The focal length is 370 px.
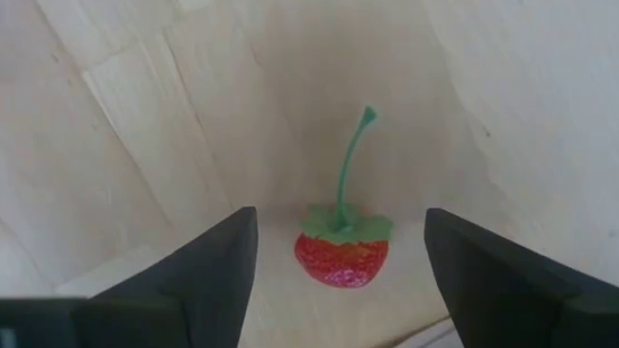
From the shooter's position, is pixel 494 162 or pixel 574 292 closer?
pixel 574 292

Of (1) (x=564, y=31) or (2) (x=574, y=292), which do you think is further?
(1) (x=564, y=31)

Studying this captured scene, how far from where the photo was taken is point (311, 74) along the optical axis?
108mm

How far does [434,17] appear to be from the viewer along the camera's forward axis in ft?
0.347

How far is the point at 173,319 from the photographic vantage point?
0.059m

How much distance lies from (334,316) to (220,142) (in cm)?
7.3

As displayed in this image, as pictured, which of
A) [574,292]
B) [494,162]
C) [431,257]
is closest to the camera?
[574,292]

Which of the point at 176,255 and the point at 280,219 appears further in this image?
the point at 280,219

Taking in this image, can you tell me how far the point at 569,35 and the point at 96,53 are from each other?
0.458 feet

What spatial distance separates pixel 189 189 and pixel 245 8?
57 mm

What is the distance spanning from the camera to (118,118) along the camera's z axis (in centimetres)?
10.8

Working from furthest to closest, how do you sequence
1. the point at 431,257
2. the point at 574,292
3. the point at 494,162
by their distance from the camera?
the point at 494,162 → the point at 431,257 → the point at 574,292

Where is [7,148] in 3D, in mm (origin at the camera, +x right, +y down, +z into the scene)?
(-92, -8, 108)

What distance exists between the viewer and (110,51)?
10.3 centimetres

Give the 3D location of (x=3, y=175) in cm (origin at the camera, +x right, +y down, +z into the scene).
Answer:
(-9.5, 0.1, 11.0)

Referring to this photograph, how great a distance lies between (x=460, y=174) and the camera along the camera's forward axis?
12.0 centimetres

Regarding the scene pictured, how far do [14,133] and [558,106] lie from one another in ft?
0.553

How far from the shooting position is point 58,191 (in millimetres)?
113

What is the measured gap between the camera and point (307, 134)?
11.3cm

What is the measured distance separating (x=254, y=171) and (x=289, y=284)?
4.2cm

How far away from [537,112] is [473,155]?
2.4 centimetres

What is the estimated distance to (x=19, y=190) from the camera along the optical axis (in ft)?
0.366

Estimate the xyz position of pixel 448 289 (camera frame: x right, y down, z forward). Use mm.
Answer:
(33, 27, 86)
